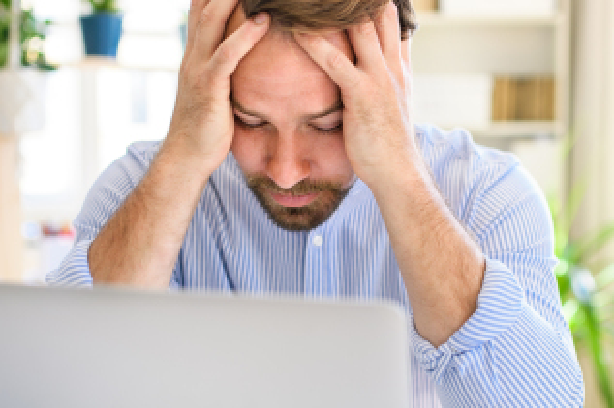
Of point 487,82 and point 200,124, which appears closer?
point 200,124

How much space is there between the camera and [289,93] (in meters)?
1.05

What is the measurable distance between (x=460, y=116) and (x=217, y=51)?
2278mm

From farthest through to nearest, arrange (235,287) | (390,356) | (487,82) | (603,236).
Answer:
(487,82)
(603,236)
(235,287)
(390,356)

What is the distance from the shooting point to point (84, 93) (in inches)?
151

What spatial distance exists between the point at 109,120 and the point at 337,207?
9.48 feet

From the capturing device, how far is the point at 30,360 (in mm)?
599

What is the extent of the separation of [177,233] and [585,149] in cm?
252

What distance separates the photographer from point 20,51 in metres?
2.55

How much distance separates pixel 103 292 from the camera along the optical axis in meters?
0.57

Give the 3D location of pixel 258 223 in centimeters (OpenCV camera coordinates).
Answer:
(-7, 3, 124)

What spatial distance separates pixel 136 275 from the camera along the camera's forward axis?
1.08 metres

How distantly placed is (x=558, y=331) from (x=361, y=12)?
0.45 metres

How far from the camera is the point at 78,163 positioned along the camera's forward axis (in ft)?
12.7

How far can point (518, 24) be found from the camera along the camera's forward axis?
3293mm

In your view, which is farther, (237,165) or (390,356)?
(237,165)

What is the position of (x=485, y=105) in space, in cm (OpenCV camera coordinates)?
(67, -37, 323)

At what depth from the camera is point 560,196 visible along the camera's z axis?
3274 mm

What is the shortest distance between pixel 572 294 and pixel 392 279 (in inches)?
60.6

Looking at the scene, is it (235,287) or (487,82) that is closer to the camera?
(235,287)

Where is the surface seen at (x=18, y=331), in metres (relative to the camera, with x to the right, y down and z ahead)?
(-0.19, 0.09, 0.60)

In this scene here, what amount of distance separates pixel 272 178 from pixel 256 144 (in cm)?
5

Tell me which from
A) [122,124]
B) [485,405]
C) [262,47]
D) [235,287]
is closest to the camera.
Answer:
[485,405]
